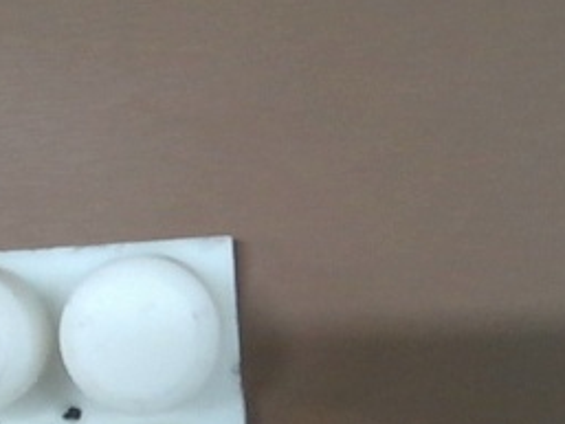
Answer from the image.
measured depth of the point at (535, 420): 0.163 m
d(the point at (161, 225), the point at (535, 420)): 0.077 m
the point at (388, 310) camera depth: 0.163 m
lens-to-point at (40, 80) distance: 0.164 m
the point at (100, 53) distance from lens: 0.165 m
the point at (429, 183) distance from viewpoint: 0.165 m
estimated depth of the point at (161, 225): 0.163 m
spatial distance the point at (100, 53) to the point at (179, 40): 0.016 m
